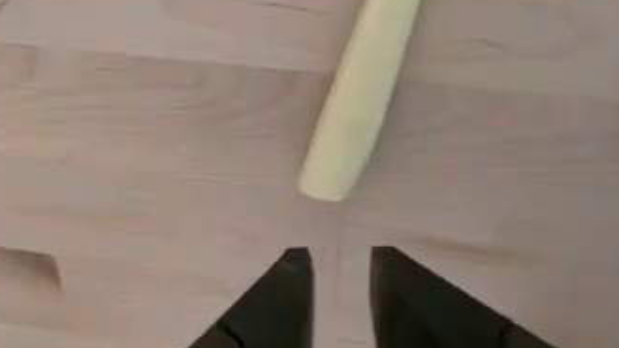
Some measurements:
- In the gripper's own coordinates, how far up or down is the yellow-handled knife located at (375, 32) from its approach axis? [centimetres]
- up by 2.8 centimetres
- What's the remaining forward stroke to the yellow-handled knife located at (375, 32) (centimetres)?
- 9.8 centimetres
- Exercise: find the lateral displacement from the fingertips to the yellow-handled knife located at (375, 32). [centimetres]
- right by 1.9 centimetres
